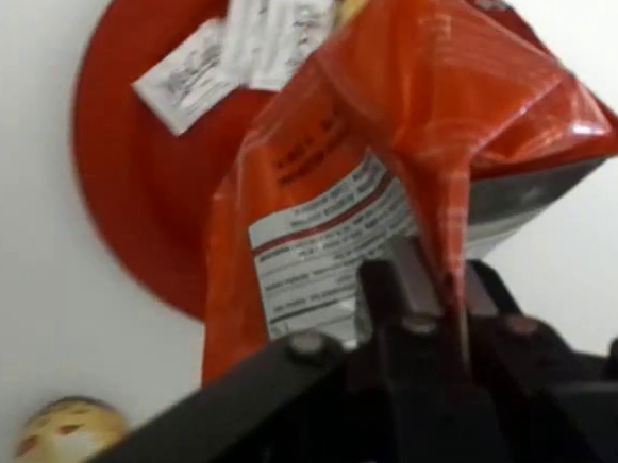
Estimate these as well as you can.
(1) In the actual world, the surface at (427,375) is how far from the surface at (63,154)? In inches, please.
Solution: Around 15.2 in.
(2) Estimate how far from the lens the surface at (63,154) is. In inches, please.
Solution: Around 18.1 in.
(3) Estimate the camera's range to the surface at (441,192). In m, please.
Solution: Around 0.148 m.
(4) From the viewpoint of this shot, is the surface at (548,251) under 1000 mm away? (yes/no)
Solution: Yes.
